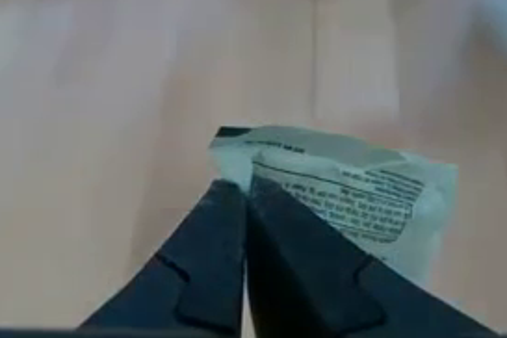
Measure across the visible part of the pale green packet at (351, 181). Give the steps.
Actual size ≈ 4.3 cm
Edges: (244, 128), (445, 229)
Size in the image = √((445 - 244)² + (229 - 128)²) = 225 px
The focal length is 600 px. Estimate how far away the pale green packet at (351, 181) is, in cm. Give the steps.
Depth = focal length × actual size / size in the image = 600 × 4.3 / 225 = 11.5 cm
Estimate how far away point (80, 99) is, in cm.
40.8
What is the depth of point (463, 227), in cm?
27.4
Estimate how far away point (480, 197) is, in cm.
28.0
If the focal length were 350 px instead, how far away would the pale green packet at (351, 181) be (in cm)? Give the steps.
Depth = focal length × actual size / size in the image = 350 × 4.3 / 225 = 6.7 cm
